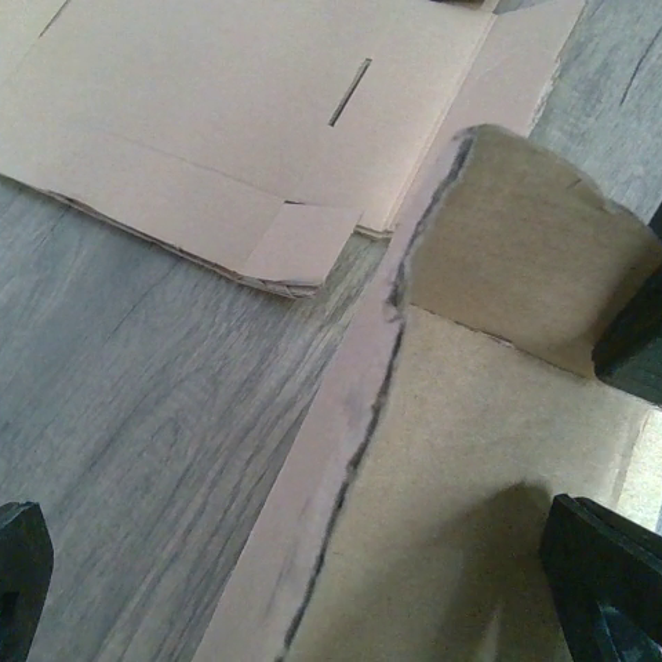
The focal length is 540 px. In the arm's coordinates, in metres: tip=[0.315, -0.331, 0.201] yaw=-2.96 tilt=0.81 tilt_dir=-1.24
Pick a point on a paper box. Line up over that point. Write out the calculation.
Paper box: pixel (461, 410)
Where the gripper would land: (359, 538)
Offset right in the picture ≈ 0.030 m
Offset up in the picture ≈ 0.020 m
Picture right, in the arm's axes = (cos(yaw), sin(yaw)) = (cos(-2.96), sin(-2.96)) = (-0.984, -0.181)
Picture up, in the arm's axes = (-sin(yaw), cos(yaw)) = (0.181, -0.984)
Move = offset right · picture right + offset up · picture up = 0.030 · (-0.984, -0.181) + 0.020 · (0.181, -0.984) = (-0.026, -0.025) m
Goal = tip + move = (0.315, -0.331) + (-0.026, -0.025) = (0.289, -0.356) m
Length of the move = √((-0.026)² + (-0.025)²) = 0.036 m
Lined up to begin with (within 0.02 m)? 0.036 ≥ 0.02, so no
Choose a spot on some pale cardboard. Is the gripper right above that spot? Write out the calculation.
Pale cardboard: pixel (173, 117)
Where the gripper would land: (359, 538)
Offset right in the picture ≈ -0.113 m
Offset up in the picture ≈ 0.274 m
Picture right, in the arm's axes = (cos(yaw), sin(yaw)) = (cos(-2.96), sin(-2.96)) = (-0.984, -0.181)
Picture up, in the arm's axes = (-sin(yaw), cos(yaw)) = (0.181, -0.984)
Move = offset right · picture right + offset up · picture up = -0.113 · (-0.984, -0.181) + 0.274 · (0.181, -0.984) = (0.161, -0.249) m
Goal = tip + move = (0.315, -0.331) + (0.161, -0.249) = (0.476, -0.580) m
Length of the move = √(0.161² + (-0.249)²) = 0.297 m
Lined up (within 0.02 m)? 0.297 ≥ 0.02, so no
